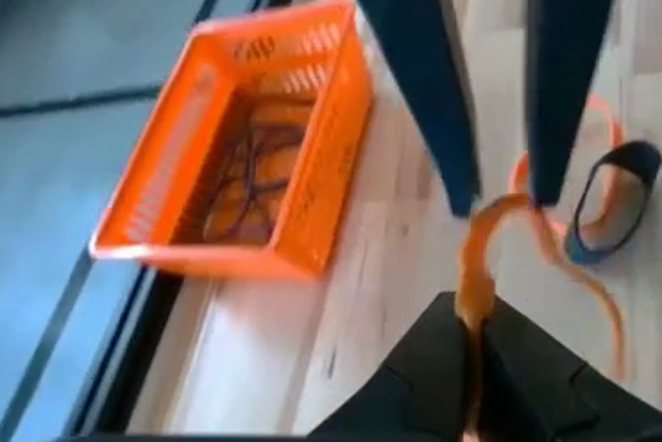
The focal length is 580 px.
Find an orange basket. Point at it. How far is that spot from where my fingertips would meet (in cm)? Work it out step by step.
Where the fingertips would meet: pixel (470, 321), depth ≈ 11.0 cm
Orange basket: pixel (244, 145), depth ≈ 35.5 cm
Forward = object depth - fingertip depth = 35.5 - 11.0 = 24.5 cm
Right of the fingertips ≈ -11.6 cm
Down from the fingertips ≈ -6.4 cm
Distance = sqrt(forward^2 + right^2 + down^2) = sqrt(24.5^2 + (-11.6)^2 + (-6.4)^2) = 27.9 cm
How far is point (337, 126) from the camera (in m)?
0.288
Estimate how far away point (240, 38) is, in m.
0.337
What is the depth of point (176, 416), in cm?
28.1
